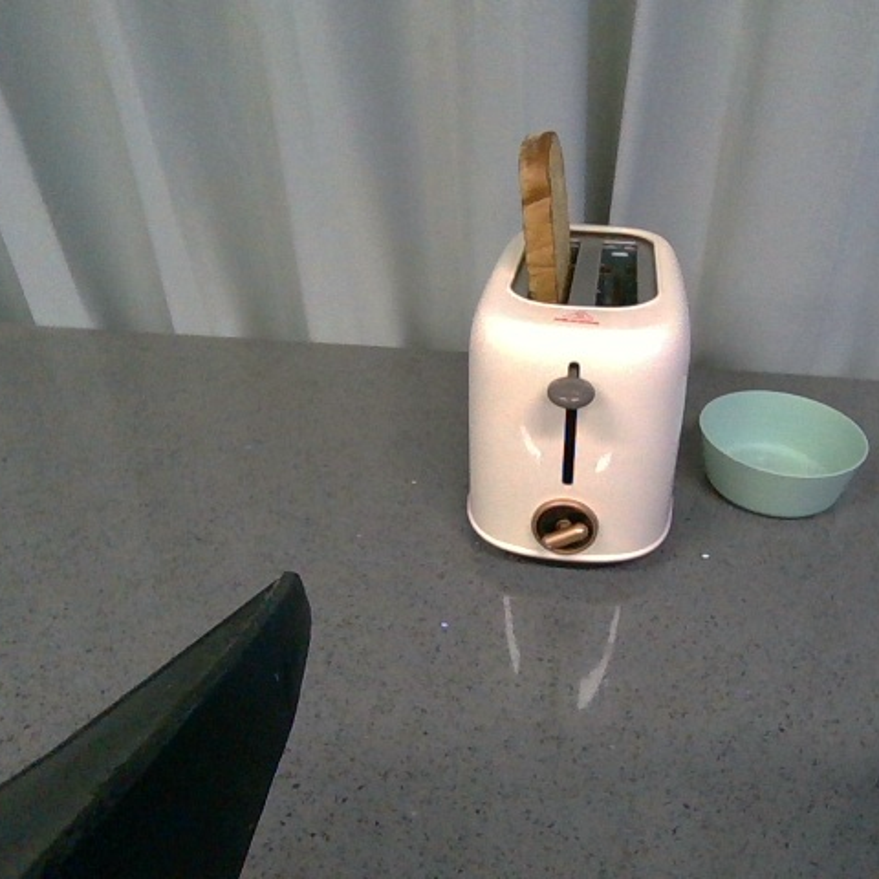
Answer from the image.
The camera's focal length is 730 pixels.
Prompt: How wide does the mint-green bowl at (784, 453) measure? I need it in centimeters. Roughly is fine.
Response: 12 cm

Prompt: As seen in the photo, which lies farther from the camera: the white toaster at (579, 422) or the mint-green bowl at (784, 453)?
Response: the mint-green bowl

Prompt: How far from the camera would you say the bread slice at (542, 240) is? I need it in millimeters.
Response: 427 mm

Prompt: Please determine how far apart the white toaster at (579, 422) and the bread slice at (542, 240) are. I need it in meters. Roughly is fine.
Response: 0.11 m

